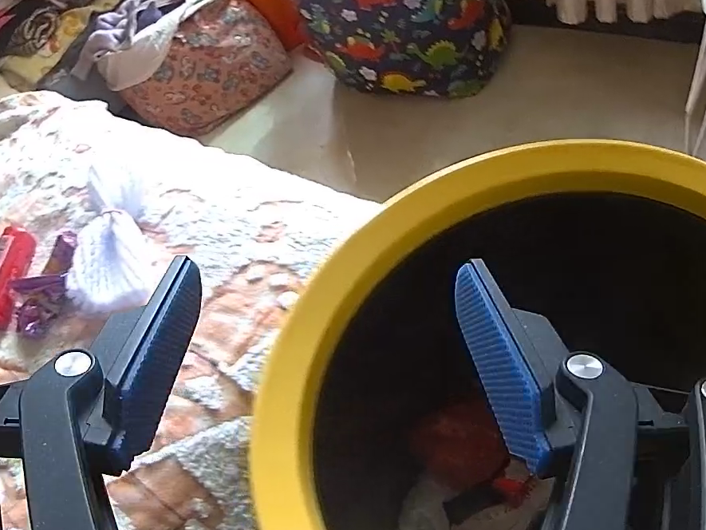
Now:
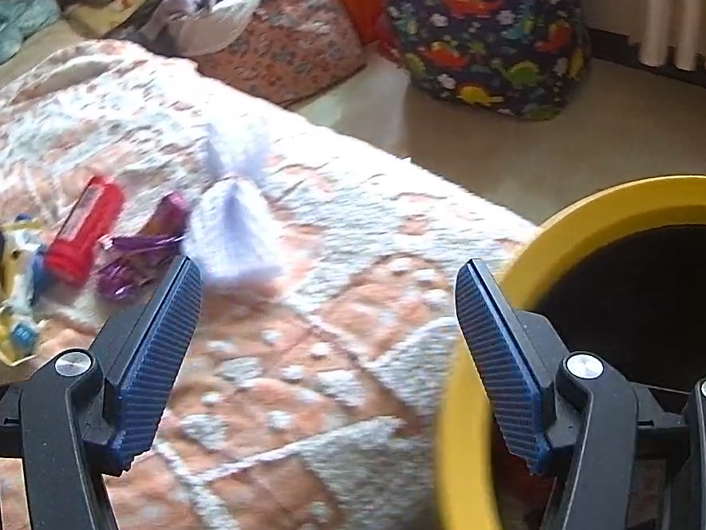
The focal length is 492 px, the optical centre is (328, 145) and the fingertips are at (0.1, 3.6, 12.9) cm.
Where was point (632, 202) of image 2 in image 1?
[487, 174]
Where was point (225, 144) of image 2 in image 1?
[103, 182]
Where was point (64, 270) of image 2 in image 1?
out of view
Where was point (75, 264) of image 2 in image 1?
out of view
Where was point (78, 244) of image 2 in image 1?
out of view
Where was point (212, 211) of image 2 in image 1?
[91, 246]
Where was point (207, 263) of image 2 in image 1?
[91, 292]
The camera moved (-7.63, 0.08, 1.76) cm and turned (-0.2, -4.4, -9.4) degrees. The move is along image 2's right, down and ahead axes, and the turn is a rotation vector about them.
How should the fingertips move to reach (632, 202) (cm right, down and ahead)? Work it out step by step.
Same point in image 1: (487, 174)
Lens distortion: too large to triangulate
Depth ~ 22.5 cm
Right of the camera ~ 16.2 cm
Down from the camera ~ 3.1 cm
Offset = (right, down, depth) - fingertips = (16.2, 3.1, 22.5) - (0.1, 3.6, 12.9) = (16.1, -0.5, 9.6) cm
If I closed now, would that point be between the fingertips? no
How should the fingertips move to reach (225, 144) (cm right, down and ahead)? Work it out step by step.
Same point in image 1: (103, 182)
Lens distortion: too large to triangulate
Depth ~ 34.8 cm
Right of the camera = (x - centre x) * depth / focal length = (225 - 328) * 34.8 / 492 = -7.3 cm
Down from the camera = (y - centre y) * depth / focal length = (144 - 145) * 34.8 / 492 = -0.1 cm
Offset = (right, down, depth) - fingertips = (-7.3, -0.1, 34.8) - (0.1, 3.6, 12.9) = (-7.4, -3.7, 21.9) cm
If I closed now, would that point be between the fingertips? no
